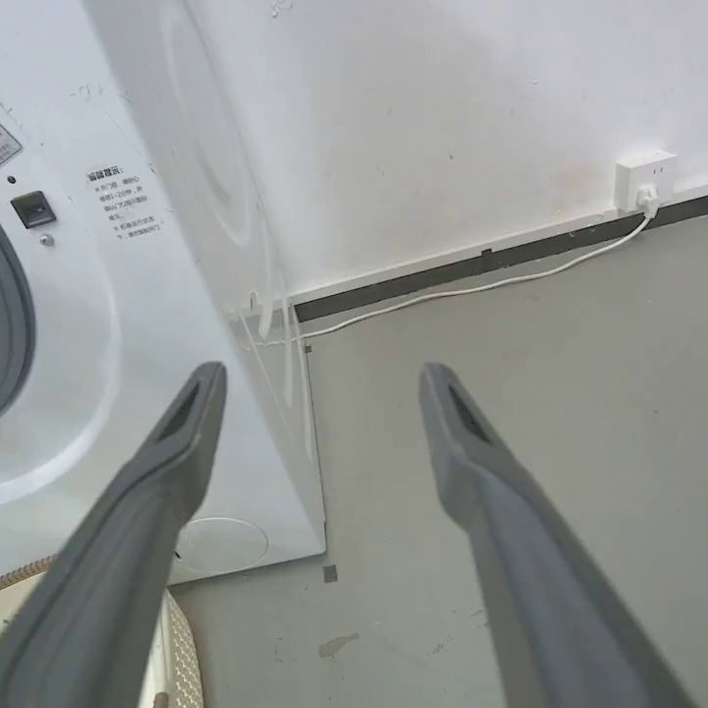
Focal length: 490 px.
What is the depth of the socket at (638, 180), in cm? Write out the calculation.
True span ≈ 10.6 cm
Edge pixels: (616, 180), (674, 180)
Span in pixels = 674 − 616 = 58 px
Distance from the camera = focal length × true span / span in pixels = 490 × 10.6 / 58 = 89.6 cm
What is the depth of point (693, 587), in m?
0.494
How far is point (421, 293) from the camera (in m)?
1.021
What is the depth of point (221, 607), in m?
0.618
